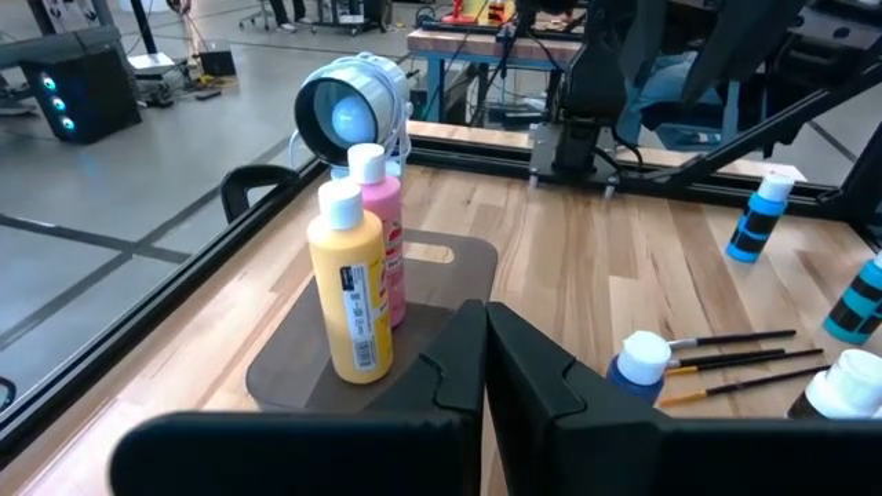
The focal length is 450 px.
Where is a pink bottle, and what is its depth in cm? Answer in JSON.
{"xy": [381, 186], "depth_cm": 33.8}
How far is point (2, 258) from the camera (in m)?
1.93
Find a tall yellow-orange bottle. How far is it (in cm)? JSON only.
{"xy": [345, 233], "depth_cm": 28.5}
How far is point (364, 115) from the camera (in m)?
0.54
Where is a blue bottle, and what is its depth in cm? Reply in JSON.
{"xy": [766, 204], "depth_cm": 47.9}
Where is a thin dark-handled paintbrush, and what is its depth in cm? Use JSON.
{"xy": [736, 386], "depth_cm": 36.6}
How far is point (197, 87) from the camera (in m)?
4.00
